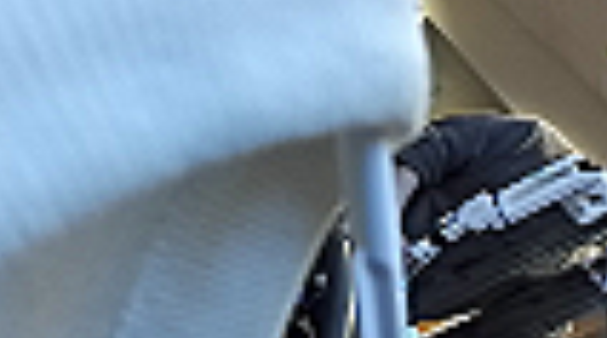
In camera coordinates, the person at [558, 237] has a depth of 931 mm.
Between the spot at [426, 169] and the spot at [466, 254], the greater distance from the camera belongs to the spot at [426, 169].
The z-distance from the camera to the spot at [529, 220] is 944 mm.
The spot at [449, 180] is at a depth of 1338 mm.
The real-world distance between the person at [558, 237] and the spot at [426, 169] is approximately 423 mm.
